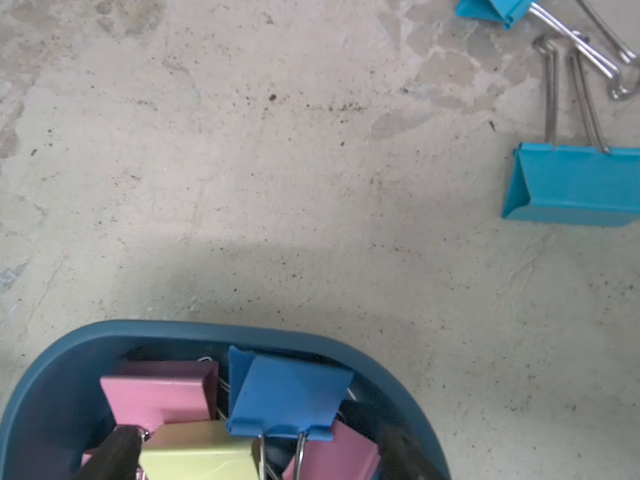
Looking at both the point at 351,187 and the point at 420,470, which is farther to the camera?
the point at 351,187

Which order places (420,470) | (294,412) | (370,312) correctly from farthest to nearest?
(370,312) > (294,412) > (420,470)

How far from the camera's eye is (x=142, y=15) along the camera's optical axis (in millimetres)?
220

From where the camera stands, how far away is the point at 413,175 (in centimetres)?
20.3

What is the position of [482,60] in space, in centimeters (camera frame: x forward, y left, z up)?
(21.5, -8.5, 9.1)

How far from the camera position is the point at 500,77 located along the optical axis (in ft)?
0.70

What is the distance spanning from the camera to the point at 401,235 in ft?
0.65

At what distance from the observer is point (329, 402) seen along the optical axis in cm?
15.5

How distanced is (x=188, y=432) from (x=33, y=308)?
0.13 m

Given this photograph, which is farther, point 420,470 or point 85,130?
point 85,130

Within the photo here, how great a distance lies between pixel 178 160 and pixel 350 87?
0.354 feet

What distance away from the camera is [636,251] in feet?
0.65

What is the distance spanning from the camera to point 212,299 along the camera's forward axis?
0.626 ft

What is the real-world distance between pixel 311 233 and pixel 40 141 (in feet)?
0.61

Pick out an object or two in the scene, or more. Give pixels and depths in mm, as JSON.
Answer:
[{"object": "blue folding clip", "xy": [287, 396], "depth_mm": 147}]

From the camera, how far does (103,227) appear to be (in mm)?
197

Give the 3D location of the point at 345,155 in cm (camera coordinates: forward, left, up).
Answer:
(20.5, -1.3, 4.3)

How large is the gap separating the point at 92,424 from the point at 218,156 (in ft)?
0.49
